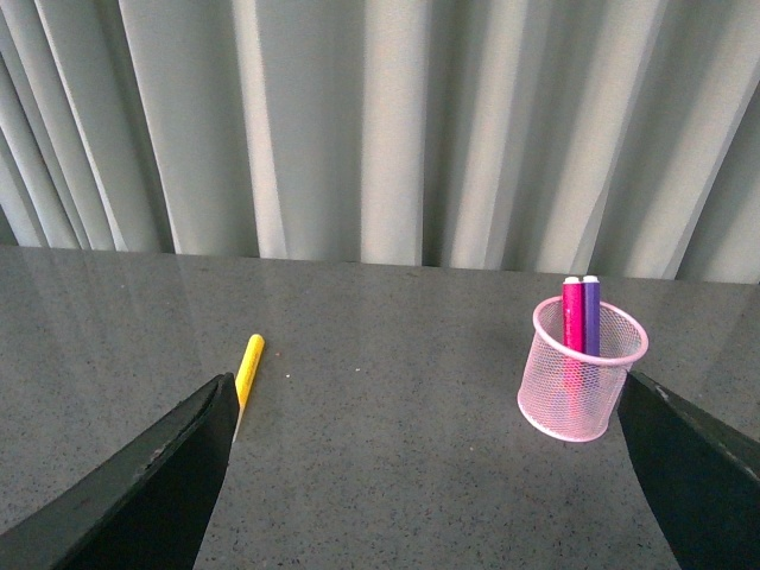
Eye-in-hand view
What's the z-distance of the yellow marker from the camera?
471 millimetres
Align with the yellow marker: left or right?
left
